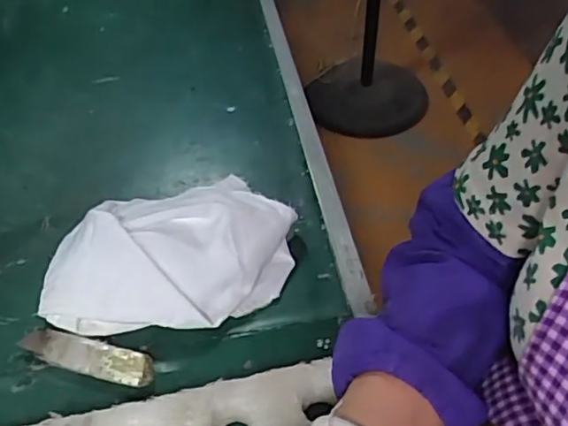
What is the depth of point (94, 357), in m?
0.442
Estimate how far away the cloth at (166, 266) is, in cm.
49.0
